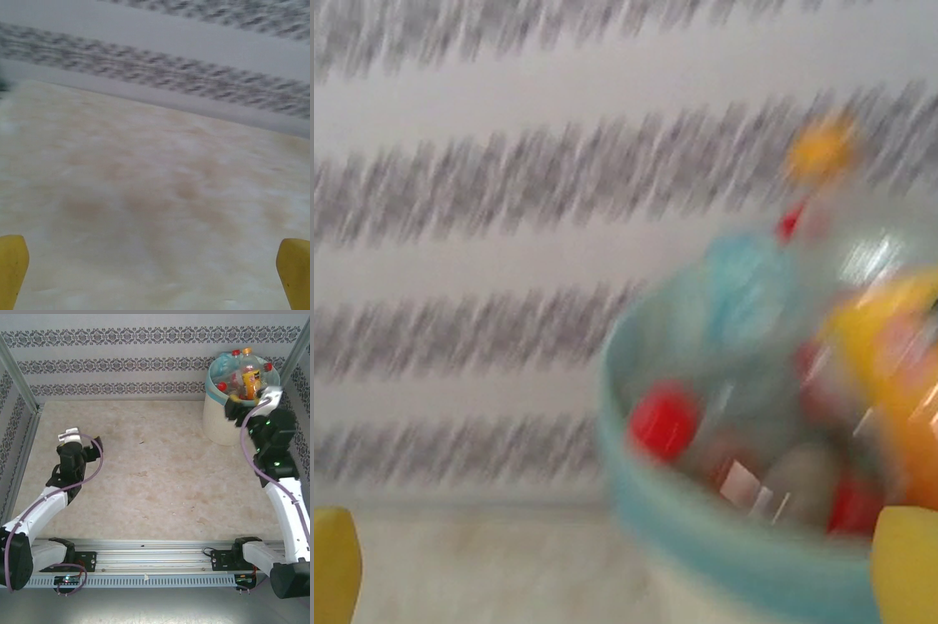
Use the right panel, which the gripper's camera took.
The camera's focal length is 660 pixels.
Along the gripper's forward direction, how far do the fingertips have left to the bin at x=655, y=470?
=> In the gripper's forward direction, the gap from the tips to the bin at x=655, y=470 measures 0.138m.
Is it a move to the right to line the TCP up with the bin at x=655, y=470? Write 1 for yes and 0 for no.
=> 1
